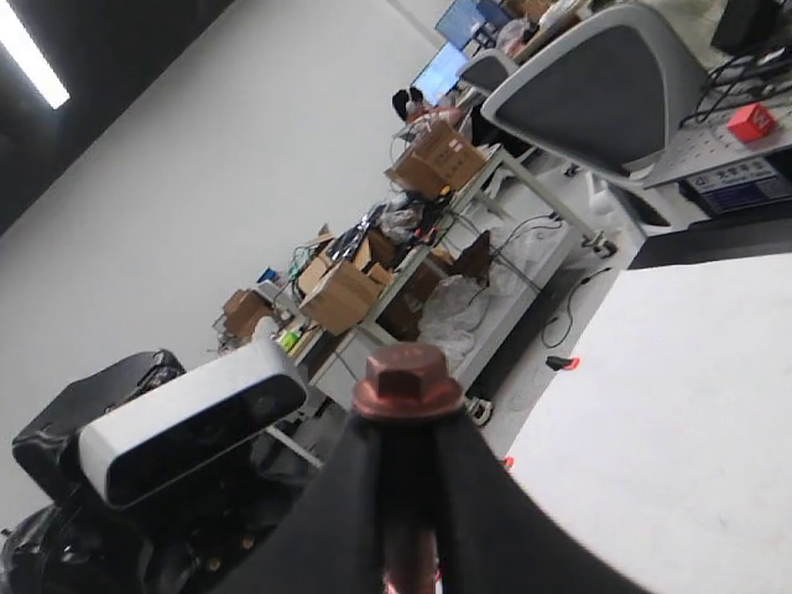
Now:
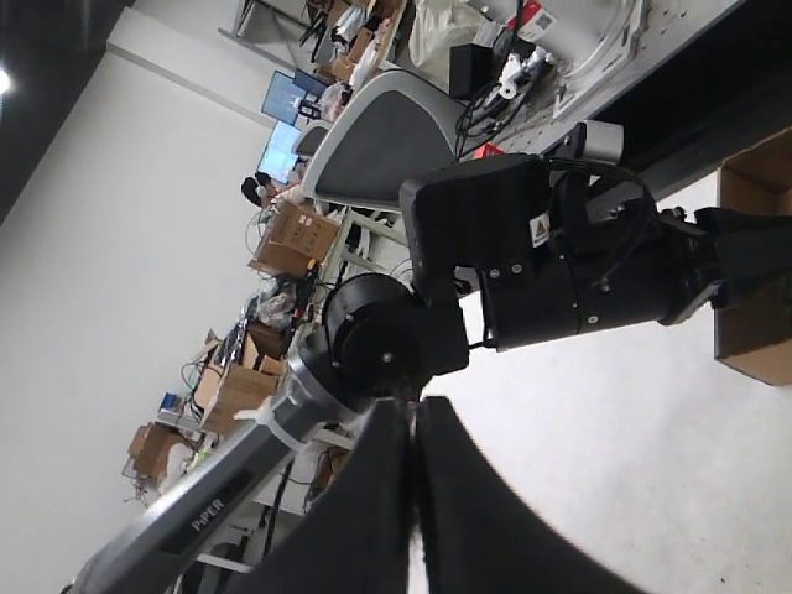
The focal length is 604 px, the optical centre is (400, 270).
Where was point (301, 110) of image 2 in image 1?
[476, 37]
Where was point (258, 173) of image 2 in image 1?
[412, 88]
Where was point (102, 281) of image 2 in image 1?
[243, 146]
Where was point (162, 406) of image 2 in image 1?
[262, 278]
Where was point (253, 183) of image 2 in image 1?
[405, 97]
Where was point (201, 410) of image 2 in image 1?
[301, 293]
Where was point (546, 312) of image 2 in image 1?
moved
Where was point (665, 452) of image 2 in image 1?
out of view
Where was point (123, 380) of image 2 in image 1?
[236, 243]
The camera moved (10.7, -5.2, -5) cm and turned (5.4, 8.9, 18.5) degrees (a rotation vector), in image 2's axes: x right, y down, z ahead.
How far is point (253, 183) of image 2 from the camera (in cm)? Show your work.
In image 1: (405, 97)
Lens distortion: small
With the camera's turn undone = (405, 97) rotated by (-5.4, -8.9, -18.5) degrees = (267, 176)
Shift in x = 267 - 253 = 14 px
Pixels from centre = 267 - 400 = -133 px
Depth = (focal length * move right - pixels from centre * move ahead) / shift = (604 * 10.7 - (-133) * (-5)) / 14 = (6462.8 - 665) / 14 = 5797.8 / 14 = 414.1 cm
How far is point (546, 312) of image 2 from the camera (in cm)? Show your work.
In image 1: it moved, so can't triangulate
Depth by eye ≈ 33.8 cm
